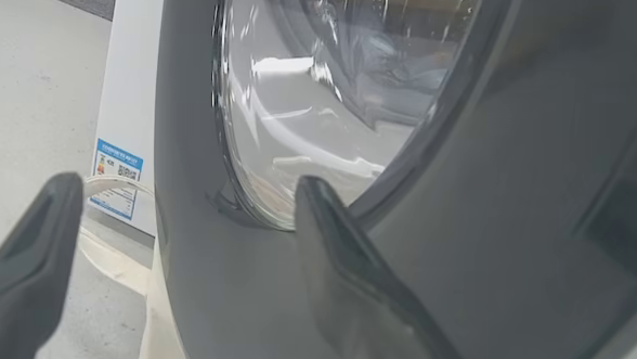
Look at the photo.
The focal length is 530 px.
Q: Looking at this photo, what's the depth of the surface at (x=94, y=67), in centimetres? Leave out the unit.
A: 101.8
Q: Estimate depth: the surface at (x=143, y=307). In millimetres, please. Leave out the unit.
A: 634
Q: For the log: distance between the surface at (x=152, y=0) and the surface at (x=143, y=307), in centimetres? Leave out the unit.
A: 36.4
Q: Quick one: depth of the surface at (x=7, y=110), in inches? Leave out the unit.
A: 32.7
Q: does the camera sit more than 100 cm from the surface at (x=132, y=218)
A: No.
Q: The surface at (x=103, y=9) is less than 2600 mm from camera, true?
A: Yes.
